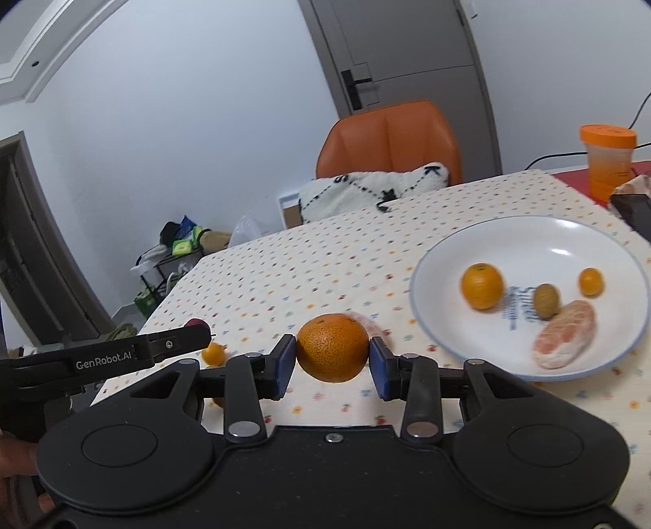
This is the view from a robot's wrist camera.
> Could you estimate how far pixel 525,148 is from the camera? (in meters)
About 1.22 m from the camera.
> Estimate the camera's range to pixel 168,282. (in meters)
Close to 1.74 m.
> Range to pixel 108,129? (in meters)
It's roughly 1.55 m from the lens.
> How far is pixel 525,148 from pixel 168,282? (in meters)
Estimated: 2.20 m.
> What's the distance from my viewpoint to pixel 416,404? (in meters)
Around 0.07 m.
